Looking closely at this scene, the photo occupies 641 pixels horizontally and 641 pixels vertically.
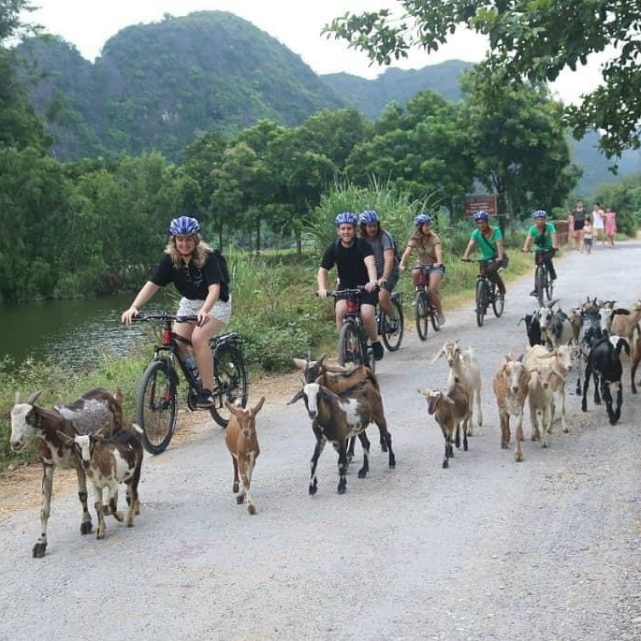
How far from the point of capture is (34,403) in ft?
22.1

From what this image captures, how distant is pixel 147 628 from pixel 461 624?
1.73m

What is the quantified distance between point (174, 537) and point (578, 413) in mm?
5012

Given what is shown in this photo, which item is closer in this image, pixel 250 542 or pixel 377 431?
pixel 250 542

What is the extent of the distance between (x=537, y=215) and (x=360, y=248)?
762 cm

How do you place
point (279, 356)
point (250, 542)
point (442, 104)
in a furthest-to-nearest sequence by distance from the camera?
point (442, 104)
point (279, 356)
point (250, 542)

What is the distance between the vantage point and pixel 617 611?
15.8 feet

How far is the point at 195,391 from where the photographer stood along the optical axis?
9250 millimetres

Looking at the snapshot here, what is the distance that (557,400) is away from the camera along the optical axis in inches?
353

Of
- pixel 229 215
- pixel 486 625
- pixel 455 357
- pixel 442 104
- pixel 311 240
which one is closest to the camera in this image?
pixel 486 625

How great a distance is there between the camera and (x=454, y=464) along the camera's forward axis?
7895mm

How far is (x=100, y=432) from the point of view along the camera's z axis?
21.9 ft

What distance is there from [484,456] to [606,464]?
109 cm

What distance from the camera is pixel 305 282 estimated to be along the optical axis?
18.4 m

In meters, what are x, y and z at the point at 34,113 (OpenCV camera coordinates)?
(-20.99, -15.15, 66.01)

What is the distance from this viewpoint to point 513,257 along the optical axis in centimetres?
3283

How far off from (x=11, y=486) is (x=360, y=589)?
14.6ft

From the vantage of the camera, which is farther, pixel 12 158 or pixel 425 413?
pixel 12 158

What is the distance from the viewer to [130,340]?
89.1 ft

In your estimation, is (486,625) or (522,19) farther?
(522,19)

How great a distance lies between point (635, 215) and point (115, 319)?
48.7 metres

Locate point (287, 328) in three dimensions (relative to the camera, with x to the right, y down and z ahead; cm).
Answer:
(-55, 14, 1490)

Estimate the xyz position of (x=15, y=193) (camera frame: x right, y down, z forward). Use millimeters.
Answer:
(-17521, -7304, 51642)
